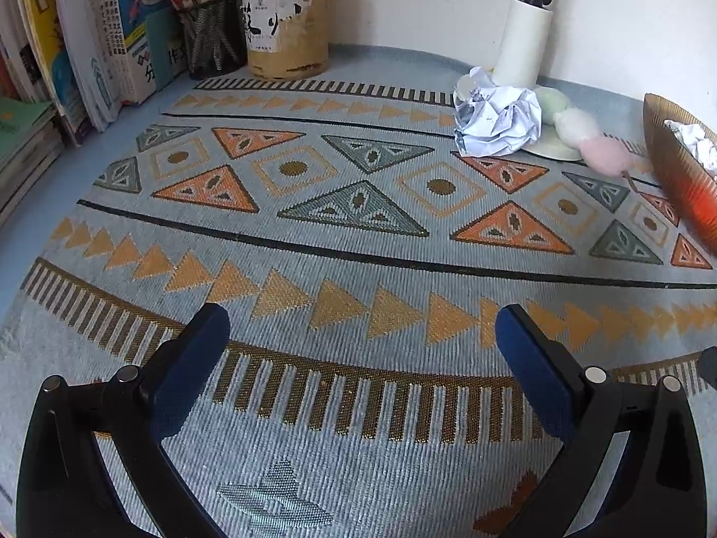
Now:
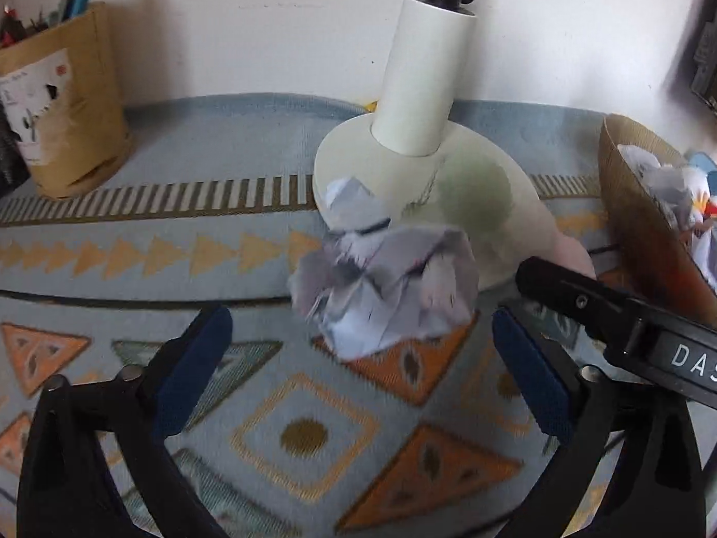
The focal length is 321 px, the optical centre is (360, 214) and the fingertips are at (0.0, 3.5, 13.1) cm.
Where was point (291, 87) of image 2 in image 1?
[441, 52]
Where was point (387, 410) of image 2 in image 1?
[490, 188]
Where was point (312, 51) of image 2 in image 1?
[456, 29]
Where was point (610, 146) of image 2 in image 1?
[652, 114]
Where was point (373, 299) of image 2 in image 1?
[492, 108]
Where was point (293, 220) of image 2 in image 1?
[442, 109]
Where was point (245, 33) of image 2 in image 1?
[415, 11]
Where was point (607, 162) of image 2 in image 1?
[650, 124]
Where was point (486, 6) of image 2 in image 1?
[566, 13]
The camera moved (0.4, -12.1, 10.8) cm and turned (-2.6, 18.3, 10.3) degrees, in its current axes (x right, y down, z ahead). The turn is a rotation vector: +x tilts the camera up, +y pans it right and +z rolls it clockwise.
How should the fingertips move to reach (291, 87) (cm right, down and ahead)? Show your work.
Match in image 1: (441, 52)
Lens distortion: too large to triangulate
Depth ≈ 24.5 cm
Right of the camera ≈ -5.7 cm
Down from the camera ≈ -10.5 cm
Offset = (right, down, depth) - fingertips = (-5.7, -10.5, 24.5) - (0.0, 3.5, 13.1) = (-5.7, -14.0, 11.4) cm
Between the fingers? no
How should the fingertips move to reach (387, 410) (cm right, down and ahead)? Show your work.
Match in image 1: (490, 188)
Lens distortion: too large to triangulate
Depth ≈ 11.7 cm
Right of the camera ≈ 1.1 cm
Down from the camera ≈ 8.3 cm
Offset = (right, down, depth) - fingertips = (1.1, 8.3, 11.7) - (0.0, 3.5, 13.1) = (1.1, 4.8, -1.4) cm
Between the fingers? no
